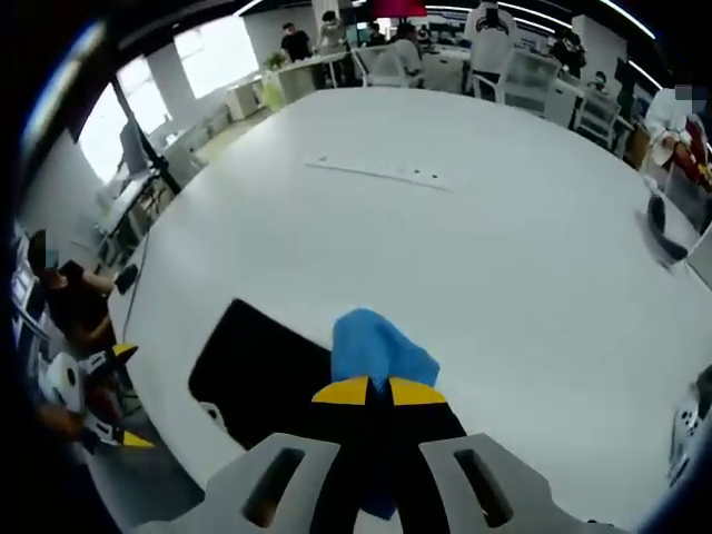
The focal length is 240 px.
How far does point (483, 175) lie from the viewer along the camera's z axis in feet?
1.205

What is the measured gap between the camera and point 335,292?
0.935 feet

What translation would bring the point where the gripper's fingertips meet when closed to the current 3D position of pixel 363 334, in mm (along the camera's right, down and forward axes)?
(-14, -20, 2)

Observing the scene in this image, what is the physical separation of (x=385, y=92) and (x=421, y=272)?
2.564 ft

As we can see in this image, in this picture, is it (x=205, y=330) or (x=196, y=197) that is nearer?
(x=205, y=330)

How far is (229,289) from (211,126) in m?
5.055

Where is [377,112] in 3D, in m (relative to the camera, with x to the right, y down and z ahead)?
(0.030, -0.464, 0.570)

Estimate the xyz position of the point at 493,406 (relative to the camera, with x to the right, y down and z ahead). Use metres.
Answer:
(0.131, 0.140, 0.189)

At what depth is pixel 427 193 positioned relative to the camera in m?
0.356

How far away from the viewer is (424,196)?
35.2 cm

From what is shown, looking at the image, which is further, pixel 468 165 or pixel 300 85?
pixel 300 85

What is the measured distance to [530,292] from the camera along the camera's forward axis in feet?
0.806

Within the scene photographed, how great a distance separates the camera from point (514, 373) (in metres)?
0.202

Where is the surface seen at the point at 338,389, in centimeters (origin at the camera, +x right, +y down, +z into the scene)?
(-1.3, 5.2, 9.4)

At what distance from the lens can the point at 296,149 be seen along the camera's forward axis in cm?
50.5

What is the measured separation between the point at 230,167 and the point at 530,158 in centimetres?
77.0

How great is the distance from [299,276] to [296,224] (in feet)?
0.332

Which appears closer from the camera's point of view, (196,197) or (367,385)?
(367,385)

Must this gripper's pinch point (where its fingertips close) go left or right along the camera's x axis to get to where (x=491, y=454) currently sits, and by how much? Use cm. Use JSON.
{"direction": "right", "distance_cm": 2.4}

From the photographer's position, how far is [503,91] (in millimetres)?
1057

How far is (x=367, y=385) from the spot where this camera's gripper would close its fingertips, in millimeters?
30

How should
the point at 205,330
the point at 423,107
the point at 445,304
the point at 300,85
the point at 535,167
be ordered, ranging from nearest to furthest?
the point at 445,304, the point at 205,330, the point at 535,167, the point at 423,107, the point at 300,85

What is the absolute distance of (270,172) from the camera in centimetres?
46.5

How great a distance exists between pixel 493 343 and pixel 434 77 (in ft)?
8.431

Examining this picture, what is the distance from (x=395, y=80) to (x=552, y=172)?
70.12 inches

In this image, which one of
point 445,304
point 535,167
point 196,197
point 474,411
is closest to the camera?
point 474,411

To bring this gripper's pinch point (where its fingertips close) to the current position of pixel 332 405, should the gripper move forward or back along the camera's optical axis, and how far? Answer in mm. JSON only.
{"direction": "back", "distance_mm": 49}
